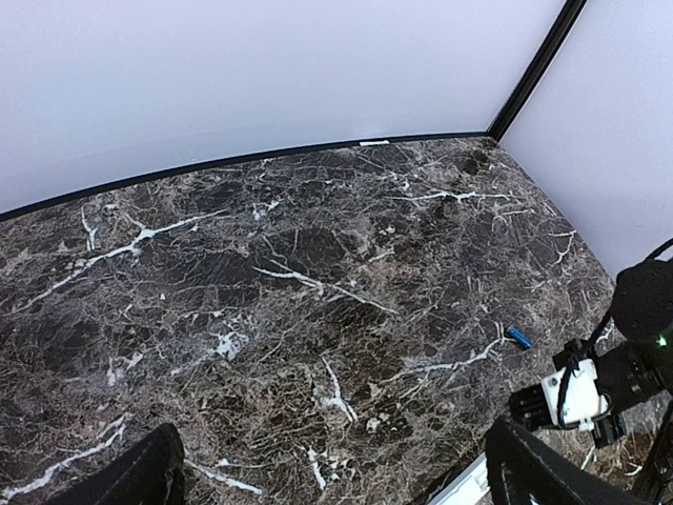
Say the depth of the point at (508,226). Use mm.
Roughly 563 millimetres from the viewpoint.

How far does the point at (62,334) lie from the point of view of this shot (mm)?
Maybe 283 millimetres.

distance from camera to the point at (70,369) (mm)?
267 millimetres.

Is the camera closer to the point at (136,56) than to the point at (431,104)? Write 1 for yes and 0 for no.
1

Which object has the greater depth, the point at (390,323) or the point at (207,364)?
The point at (390,323) lies farther out.

